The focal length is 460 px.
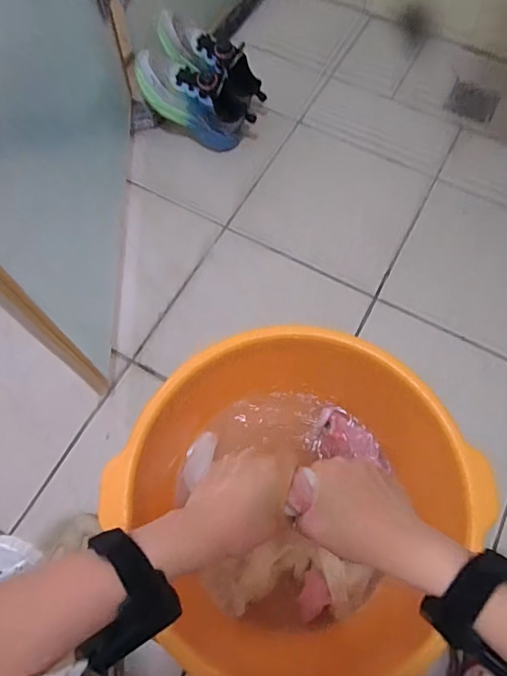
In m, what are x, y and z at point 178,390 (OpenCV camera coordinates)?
(-0.082, 0.057, 0.504)

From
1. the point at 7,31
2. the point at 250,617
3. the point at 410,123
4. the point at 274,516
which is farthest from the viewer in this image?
the point at 410,123

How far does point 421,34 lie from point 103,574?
48.02 inches

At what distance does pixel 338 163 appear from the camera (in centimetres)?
91.4

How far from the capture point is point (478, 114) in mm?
1001

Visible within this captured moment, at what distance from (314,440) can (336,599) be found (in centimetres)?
19.8

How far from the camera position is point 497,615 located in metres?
0.267

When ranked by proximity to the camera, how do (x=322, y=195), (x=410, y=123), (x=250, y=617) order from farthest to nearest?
1. (x=410, y=123)
2. (x=322, y=195)
3. (x=250, y=617)

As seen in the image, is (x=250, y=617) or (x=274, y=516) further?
(x=250, y=617)

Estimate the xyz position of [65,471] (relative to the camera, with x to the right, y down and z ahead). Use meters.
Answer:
(-0.283, 0.201, 0.697)

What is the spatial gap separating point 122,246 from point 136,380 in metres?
0.257

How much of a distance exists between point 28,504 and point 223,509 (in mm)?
454

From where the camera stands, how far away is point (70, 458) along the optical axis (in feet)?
2.297

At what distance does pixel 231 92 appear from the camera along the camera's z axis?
0.865 metres

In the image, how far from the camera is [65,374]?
0.707m

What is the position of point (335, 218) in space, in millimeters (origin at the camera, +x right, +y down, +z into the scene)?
(154, -224, 865)

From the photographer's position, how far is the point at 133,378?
2.473ft

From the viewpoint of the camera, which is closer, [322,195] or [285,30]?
[322,195]

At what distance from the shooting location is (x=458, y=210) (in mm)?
912

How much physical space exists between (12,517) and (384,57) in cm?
114.8

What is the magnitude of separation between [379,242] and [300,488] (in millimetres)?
583

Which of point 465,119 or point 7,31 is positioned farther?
point 465,119

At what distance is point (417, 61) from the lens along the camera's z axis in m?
1.017
